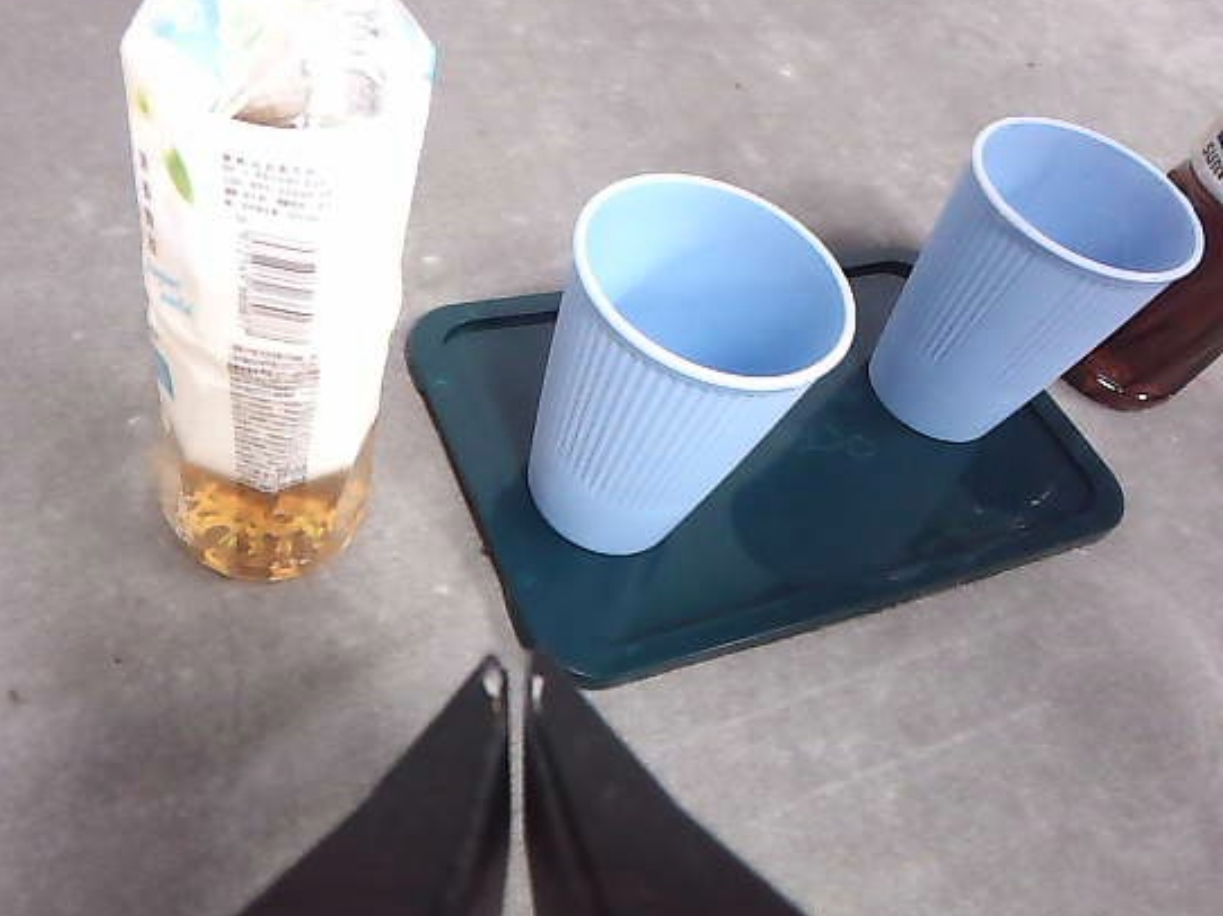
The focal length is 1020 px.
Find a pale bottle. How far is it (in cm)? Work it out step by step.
Location: (280, 233)
Opposite edges: (141, 238), (405, 238)
Span in pixels = 405 - 141 = 264 px
True span ≈ 5.4 cm
Distance from the camera = focal length · true span / span in pixels = 1020 · 5.4 / 264 = 20.9 cm
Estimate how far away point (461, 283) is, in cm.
42.1
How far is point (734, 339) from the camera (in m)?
0.333
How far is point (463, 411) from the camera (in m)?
0.374
